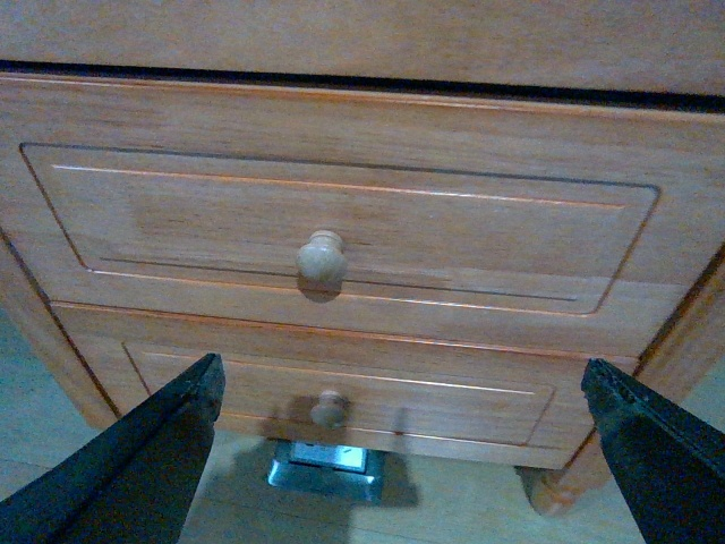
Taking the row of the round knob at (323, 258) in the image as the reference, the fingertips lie below it.
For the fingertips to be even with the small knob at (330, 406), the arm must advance 5.7 inches.
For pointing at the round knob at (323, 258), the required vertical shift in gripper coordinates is down.
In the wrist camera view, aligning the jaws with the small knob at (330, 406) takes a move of 1.2 inches to the left and 6.3 inches down.
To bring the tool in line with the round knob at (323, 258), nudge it left.
